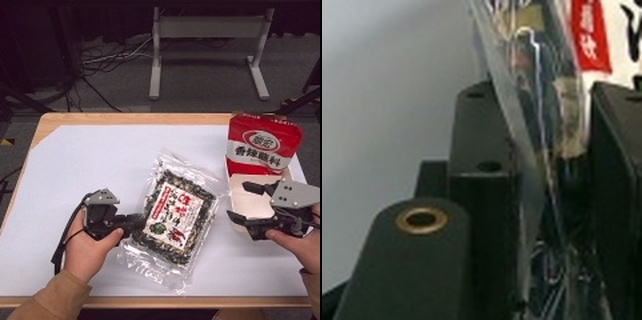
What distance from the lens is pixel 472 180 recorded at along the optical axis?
3.37 inches

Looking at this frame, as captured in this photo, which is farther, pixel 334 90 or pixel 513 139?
pixel 334 90

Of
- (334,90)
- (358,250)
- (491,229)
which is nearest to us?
(491,229)

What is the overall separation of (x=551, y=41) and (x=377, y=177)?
82 mm

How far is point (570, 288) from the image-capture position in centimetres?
10.6

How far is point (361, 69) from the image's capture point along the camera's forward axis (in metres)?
0.192

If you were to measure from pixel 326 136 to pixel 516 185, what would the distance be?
9.7cm

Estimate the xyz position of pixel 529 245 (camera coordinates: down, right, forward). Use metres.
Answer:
(0.015, 0.009, 0.106)

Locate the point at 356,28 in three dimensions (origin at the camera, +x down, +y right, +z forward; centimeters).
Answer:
(-4.4, -4.2, 19.9)

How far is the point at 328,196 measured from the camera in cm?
16.7

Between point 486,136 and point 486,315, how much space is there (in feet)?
0.094

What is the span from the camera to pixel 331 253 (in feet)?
0.520

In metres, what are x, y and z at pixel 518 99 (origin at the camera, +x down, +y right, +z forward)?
(-0.011, 0.007, 0.107)

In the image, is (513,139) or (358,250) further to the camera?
(358,250)

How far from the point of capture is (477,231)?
87 mm

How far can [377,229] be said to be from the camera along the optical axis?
0.076 metres

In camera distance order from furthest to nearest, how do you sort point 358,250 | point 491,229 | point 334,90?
1. point 334,90
2. point 358,250
3. point 491,229

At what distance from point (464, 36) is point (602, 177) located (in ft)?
0.418

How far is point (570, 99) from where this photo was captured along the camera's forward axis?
0.109 meters

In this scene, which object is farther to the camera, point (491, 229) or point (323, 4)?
point (323, 4)

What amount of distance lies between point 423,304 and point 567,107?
0.186 feet

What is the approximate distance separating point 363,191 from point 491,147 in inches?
3.34

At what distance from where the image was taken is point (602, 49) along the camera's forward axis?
0.116 meters
